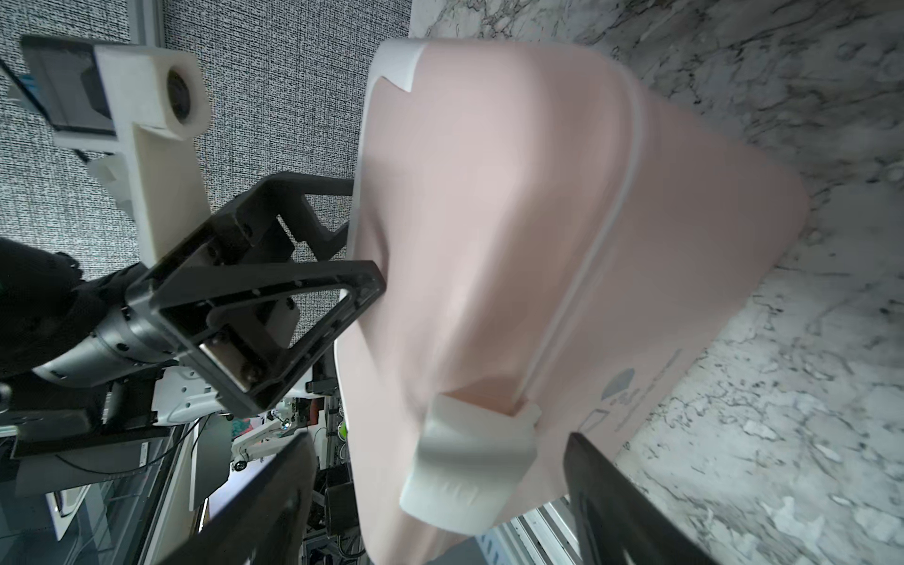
distance from fingertips to the white latch @ (469, 464) (centimeters) ... 0.9
